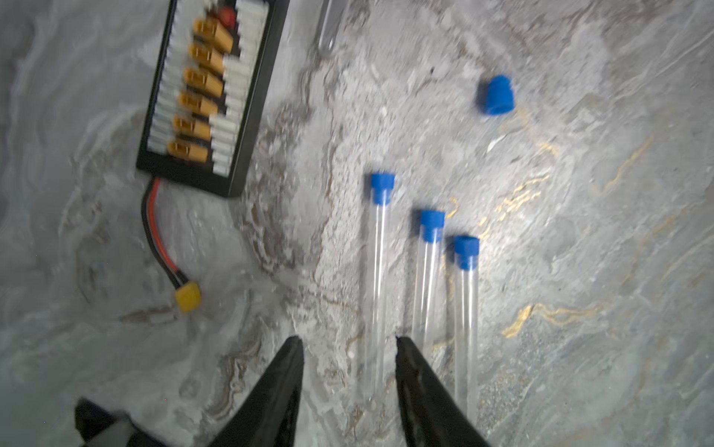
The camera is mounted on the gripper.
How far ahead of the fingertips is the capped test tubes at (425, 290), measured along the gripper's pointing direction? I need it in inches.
About 2.9 inches, forward only.
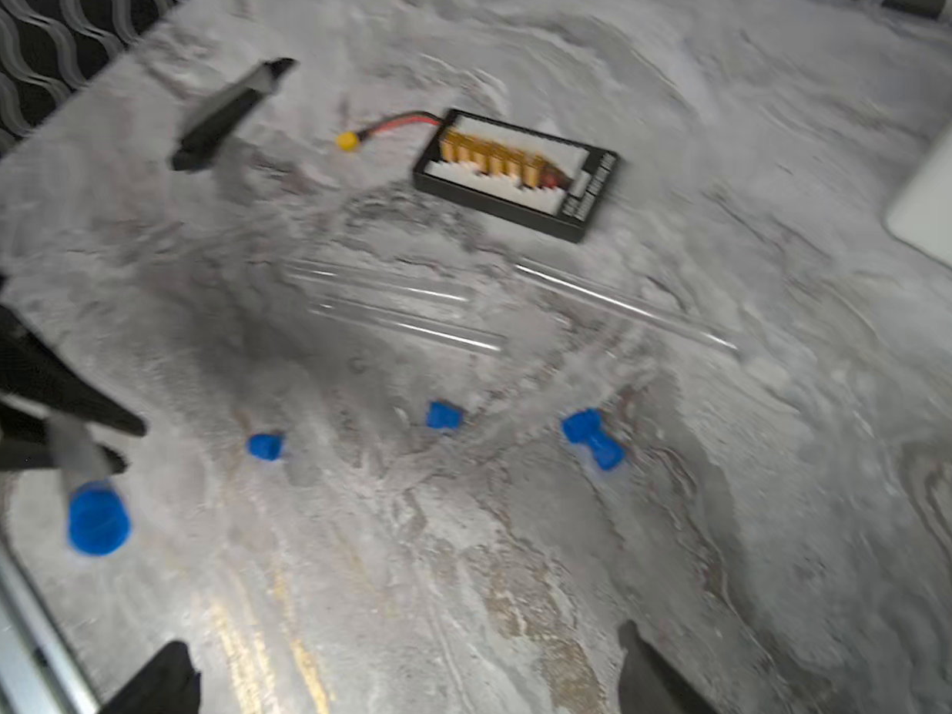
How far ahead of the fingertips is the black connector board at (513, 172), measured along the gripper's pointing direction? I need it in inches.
About 13.8 inches, forward only.
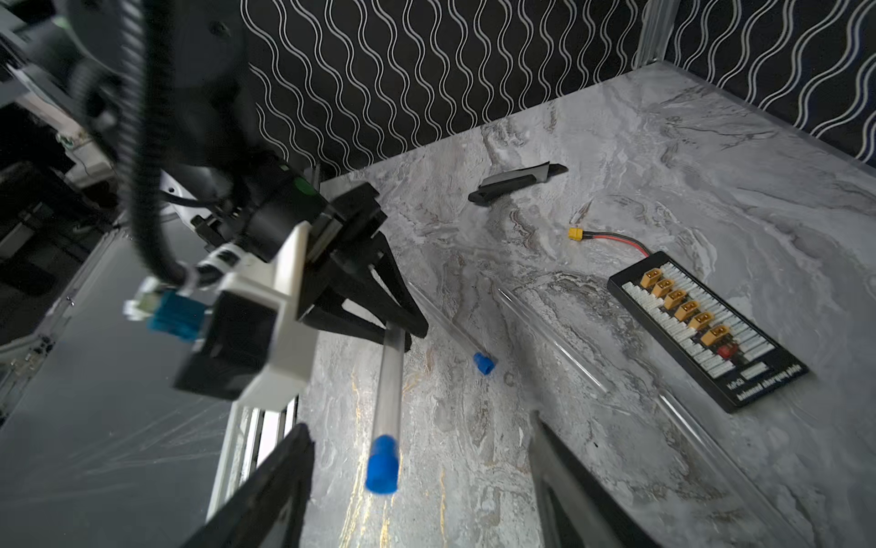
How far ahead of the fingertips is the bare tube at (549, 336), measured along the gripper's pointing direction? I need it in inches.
About 7.9 inches, forward only.
